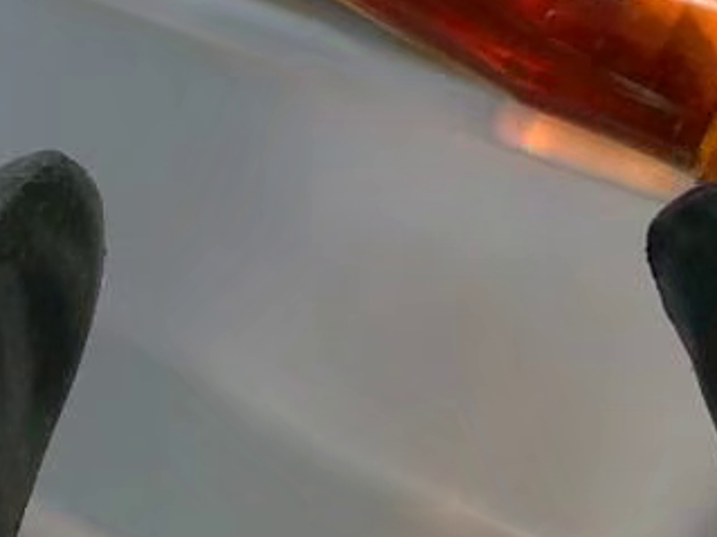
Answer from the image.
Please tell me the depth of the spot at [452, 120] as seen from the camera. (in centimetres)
~14.2 centimetres.

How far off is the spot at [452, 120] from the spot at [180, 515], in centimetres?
~21.1 centimetres.

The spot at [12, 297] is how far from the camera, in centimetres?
~7.6 centimetres.

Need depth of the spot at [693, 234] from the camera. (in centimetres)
~9.5 centimetres.

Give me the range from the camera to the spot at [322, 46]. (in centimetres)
~14.9 centimetres.

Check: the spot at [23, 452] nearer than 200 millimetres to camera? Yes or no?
Yes.

